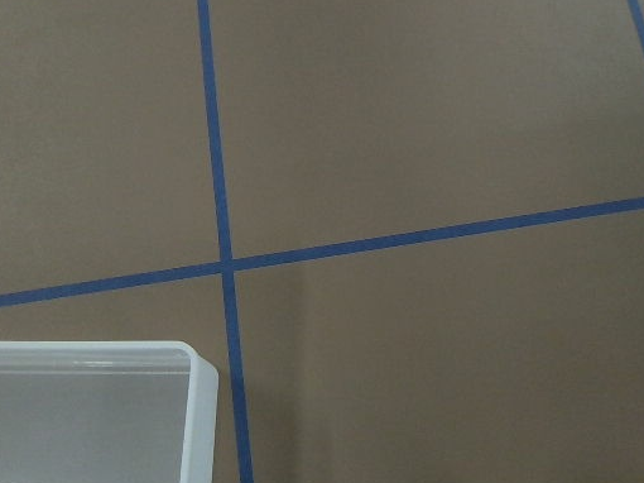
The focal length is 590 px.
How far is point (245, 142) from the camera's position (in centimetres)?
51.6

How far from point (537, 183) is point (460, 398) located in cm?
19.1

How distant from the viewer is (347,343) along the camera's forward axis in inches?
18.38

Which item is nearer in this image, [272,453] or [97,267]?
[272,453]

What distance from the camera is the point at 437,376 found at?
45.6cm

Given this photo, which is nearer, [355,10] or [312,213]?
[312,213]

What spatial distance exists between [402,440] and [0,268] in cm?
35.5

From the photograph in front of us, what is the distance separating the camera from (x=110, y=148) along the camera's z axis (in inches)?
20.54

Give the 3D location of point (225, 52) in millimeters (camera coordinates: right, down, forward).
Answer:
(-88, -172, 539)

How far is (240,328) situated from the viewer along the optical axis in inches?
18.74

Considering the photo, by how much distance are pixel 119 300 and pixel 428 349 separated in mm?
253

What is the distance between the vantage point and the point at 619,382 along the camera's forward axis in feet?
1.464

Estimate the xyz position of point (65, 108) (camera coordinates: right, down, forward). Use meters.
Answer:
(-0.228, -0.119, 0.534)

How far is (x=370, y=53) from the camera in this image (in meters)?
0.530

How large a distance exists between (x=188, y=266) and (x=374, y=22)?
0.908 feet

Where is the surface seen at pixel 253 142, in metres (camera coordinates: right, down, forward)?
(-0.060, -0.087, 0.515)

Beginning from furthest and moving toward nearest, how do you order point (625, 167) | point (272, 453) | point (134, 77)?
point (134, 77) → point (625, 167) → point (272, 453)

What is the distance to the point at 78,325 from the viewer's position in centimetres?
48.4

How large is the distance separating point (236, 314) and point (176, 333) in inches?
1.97

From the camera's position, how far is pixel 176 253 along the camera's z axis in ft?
1.623

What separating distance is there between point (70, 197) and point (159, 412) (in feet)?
0.648

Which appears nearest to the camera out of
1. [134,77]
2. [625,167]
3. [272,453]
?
[272,453]
